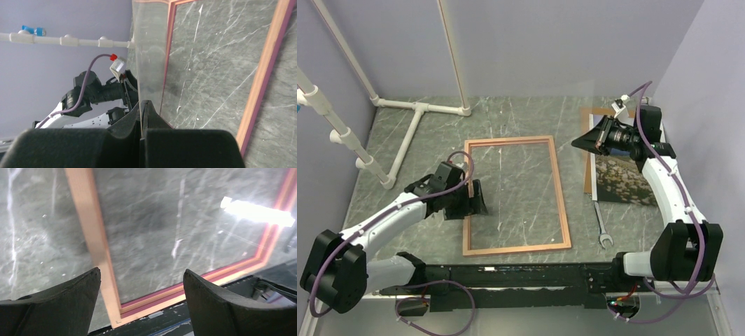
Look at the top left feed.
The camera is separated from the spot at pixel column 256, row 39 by 29 cm.
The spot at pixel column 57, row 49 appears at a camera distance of 74 cm.
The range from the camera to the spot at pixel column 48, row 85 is 78 cm.
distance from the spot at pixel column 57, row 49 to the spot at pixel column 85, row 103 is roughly 44 cm
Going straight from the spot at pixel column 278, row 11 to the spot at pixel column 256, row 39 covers 5 cm.
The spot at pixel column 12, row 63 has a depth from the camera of 69 cm.
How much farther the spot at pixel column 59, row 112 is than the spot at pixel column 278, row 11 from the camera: 22 cm.
